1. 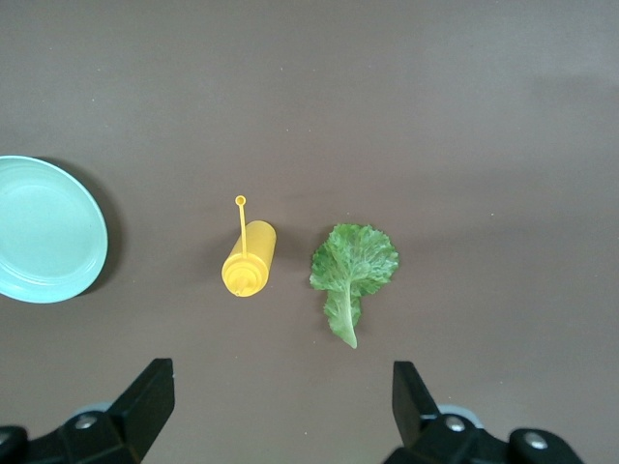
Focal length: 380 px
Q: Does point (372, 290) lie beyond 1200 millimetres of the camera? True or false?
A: false
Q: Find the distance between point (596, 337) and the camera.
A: approx. 575 millimetres
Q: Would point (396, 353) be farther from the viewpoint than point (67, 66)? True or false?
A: true
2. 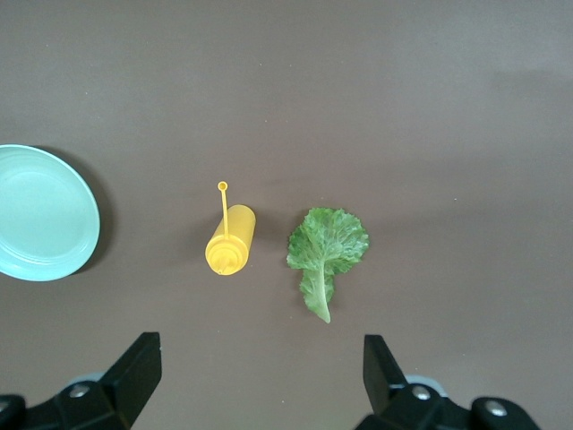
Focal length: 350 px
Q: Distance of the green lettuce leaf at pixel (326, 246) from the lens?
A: approx. 512 millimetres
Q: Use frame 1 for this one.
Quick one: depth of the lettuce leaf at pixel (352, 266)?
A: approx. 512 millimetres
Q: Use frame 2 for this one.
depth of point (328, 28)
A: approx. 449 millimetres
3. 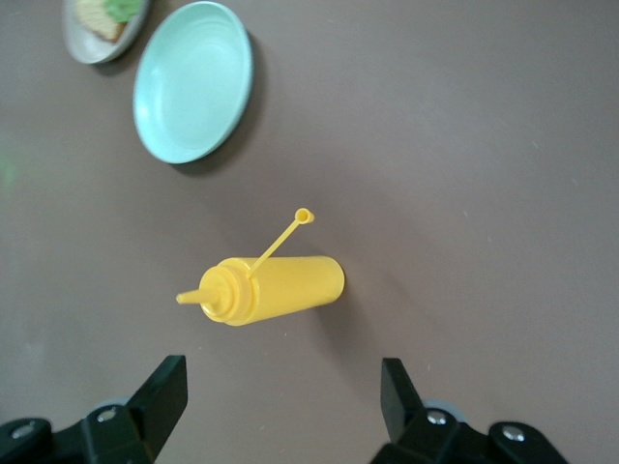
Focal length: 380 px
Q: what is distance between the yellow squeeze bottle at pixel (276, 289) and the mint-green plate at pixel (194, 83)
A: approx. 338 millimetres
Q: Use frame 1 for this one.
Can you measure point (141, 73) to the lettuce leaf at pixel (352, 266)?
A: approx. 363 millimetres
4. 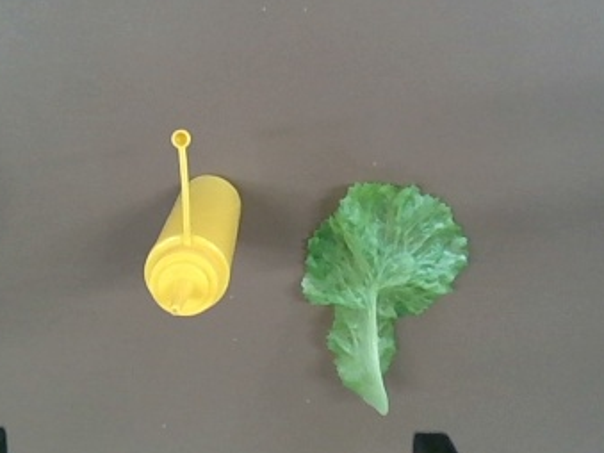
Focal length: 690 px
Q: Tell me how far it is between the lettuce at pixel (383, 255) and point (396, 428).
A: approx. 161 millimetres
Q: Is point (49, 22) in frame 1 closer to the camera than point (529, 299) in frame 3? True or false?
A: false
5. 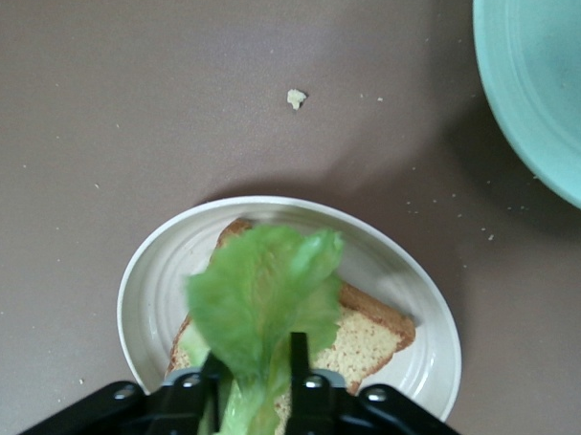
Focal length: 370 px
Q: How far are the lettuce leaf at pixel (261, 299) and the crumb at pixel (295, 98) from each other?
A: approx. 100 millimetres
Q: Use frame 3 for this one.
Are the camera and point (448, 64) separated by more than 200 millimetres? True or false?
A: true
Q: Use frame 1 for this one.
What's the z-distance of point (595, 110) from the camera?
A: approx. 481 millimetres
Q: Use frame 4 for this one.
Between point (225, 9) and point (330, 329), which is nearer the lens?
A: point (225, 9)
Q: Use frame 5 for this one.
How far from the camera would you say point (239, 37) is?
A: approx. 179 millimetres
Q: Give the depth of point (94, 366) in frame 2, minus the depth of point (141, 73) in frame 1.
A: 124 millimetres
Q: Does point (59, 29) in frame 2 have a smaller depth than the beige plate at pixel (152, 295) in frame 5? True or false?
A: false
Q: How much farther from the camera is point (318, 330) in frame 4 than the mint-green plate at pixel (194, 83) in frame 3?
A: 72 millimetres
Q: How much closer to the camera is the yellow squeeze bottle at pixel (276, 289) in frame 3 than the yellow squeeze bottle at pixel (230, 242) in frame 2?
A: 106 millimetres
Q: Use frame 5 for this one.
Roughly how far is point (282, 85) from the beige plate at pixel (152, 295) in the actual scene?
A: approx. 148 millimetres
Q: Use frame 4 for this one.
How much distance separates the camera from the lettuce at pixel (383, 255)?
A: approx. 513 millimetres
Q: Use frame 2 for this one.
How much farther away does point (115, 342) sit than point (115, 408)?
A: approx. 457 millimetres
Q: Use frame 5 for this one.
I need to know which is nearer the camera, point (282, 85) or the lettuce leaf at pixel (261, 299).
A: the lettuce leaf at pixel (261, 299)
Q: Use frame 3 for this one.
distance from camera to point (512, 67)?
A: approx. 300 millimetres
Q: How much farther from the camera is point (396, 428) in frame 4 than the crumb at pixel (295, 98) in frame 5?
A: 398 millimetres
